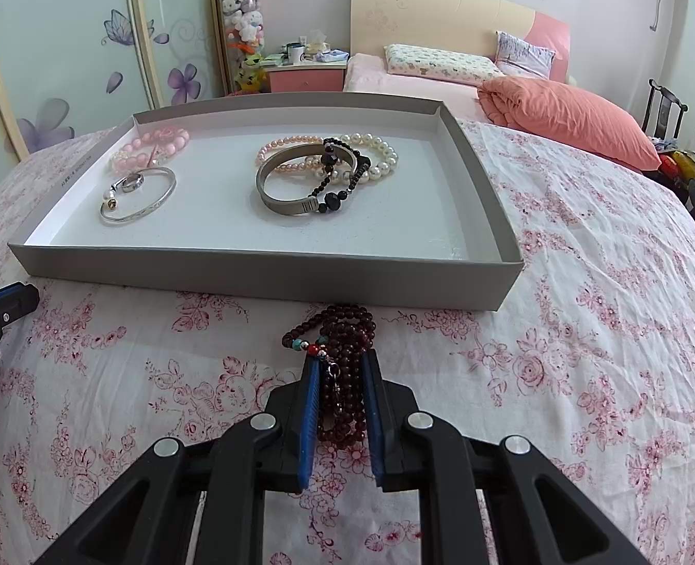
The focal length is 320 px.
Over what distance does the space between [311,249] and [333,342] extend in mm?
63

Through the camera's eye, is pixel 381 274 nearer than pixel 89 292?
Yes

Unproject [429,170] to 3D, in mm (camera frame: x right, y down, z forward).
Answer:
(62, -84, 224)

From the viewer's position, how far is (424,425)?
2.74 inches

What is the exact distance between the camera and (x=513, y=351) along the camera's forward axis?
0.134 m

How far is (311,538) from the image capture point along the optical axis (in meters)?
0.085

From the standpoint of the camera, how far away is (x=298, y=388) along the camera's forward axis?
8.9 centimetres

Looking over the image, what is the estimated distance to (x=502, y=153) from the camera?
26.0cm

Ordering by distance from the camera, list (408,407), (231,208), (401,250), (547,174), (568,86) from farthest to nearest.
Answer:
(568,86) → (547,174) → (231,208) → (401,250) → (408,407)

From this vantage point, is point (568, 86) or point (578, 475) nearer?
point (578, 475)

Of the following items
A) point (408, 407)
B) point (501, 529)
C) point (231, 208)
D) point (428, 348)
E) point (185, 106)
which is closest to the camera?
point (501, 529)

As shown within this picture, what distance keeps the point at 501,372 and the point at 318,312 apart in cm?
8.8

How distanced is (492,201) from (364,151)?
12.0cm

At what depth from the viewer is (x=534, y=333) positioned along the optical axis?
140mm

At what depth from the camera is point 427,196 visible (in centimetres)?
20.3

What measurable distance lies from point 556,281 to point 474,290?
0.076 meters

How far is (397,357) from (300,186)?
0.132 meters

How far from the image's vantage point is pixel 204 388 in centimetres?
12.0

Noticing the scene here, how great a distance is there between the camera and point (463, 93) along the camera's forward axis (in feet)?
4.061

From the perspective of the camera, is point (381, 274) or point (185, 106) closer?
point (381, 274)

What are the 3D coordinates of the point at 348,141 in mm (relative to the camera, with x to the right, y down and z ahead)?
(1, -113, 240)

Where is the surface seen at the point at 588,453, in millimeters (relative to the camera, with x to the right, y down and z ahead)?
(110, 78, 98)

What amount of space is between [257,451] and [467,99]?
152.7 cm
